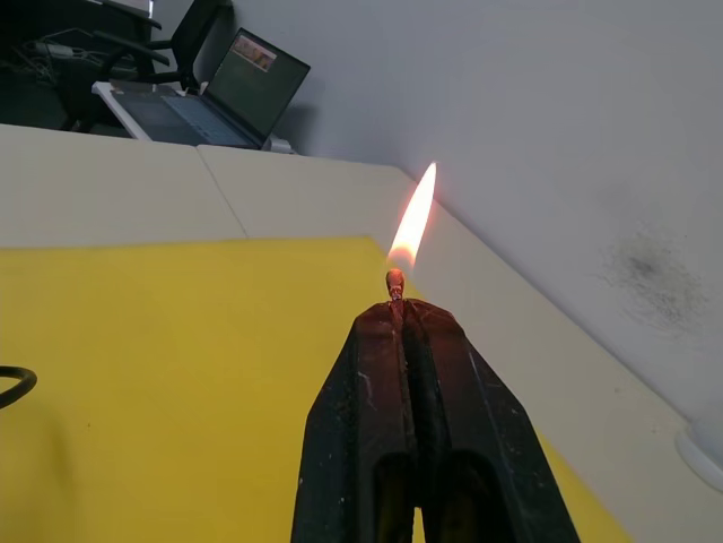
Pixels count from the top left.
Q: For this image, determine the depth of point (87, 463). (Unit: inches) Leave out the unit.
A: 8.8
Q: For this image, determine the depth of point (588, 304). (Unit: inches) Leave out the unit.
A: 24.0
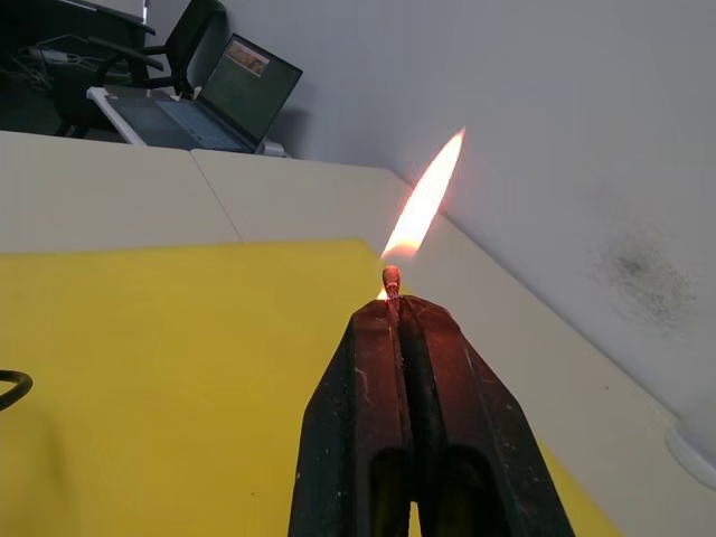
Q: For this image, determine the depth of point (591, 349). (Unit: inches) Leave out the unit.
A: 22.2
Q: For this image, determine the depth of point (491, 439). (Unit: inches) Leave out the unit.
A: 2.4
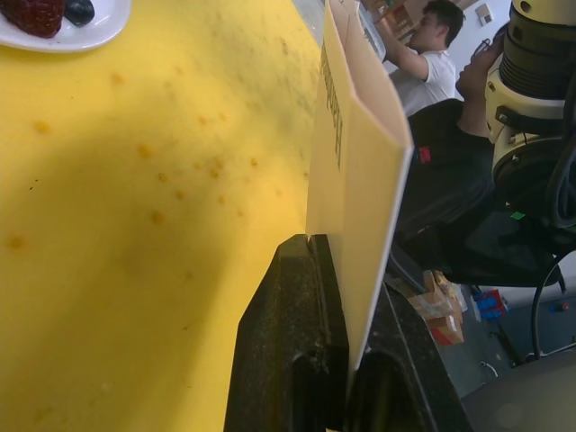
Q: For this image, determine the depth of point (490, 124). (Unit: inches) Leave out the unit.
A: 8.7
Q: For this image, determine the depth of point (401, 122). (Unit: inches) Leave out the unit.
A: 2.0
